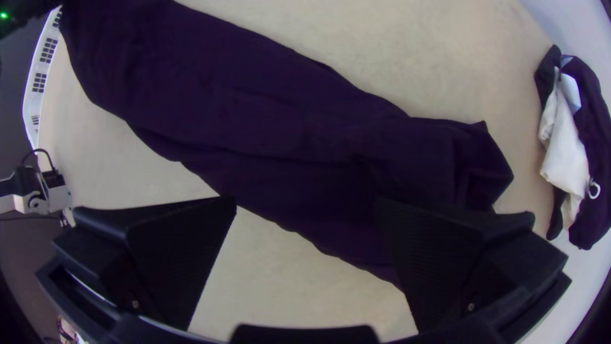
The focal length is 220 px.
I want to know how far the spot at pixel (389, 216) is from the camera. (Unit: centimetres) 8.9
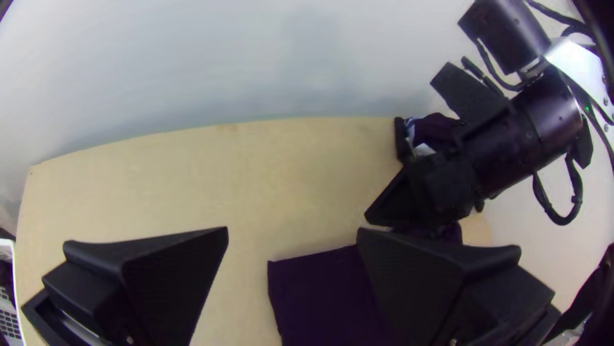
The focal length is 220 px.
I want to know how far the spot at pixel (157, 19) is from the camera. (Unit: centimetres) 23.2
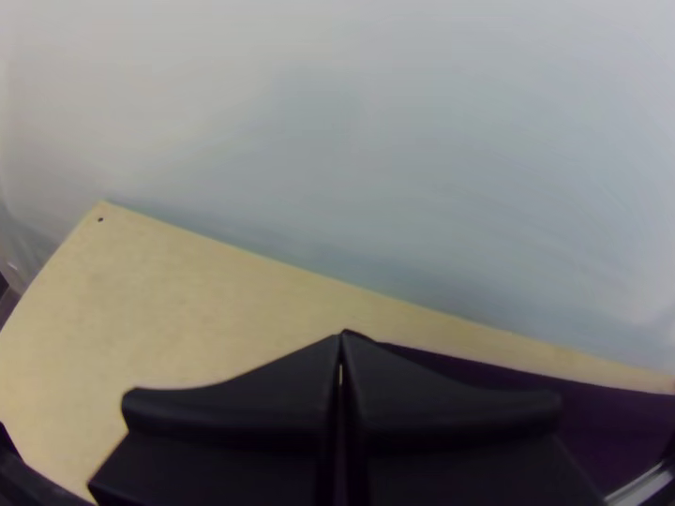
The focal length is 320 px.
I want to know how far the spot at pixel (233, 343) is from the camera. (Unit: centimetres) 24.0
